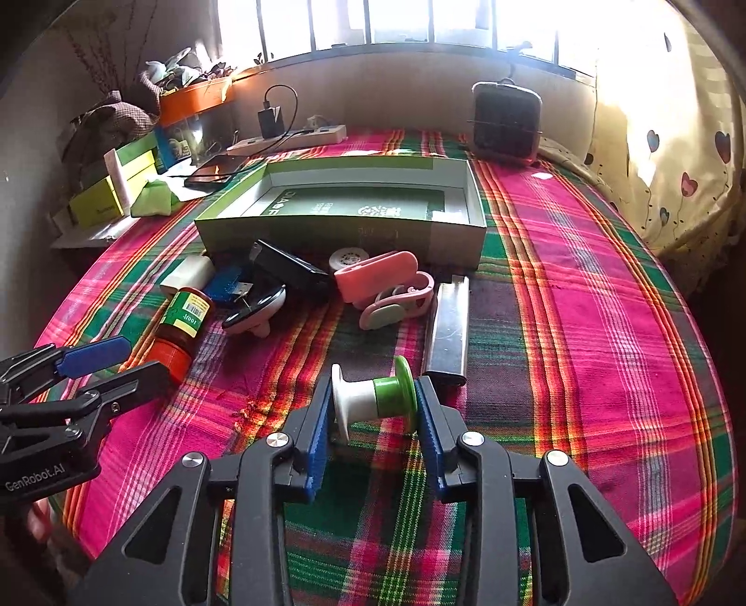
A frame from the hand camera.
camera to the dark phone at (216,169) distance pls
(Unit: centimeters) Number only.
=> 38.9
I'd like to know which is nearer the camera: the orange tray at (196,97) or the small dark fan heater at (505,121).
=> small dark fan heater
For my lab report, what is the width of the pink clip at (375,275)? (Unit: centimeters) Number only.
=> 2.0
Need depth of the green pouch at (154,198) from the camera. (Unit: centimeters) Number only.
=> 30.5
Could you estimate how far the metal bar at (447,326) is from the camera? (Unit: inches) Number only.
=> 5.9
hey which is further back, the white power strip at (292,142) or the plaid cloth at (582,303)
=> white power strip
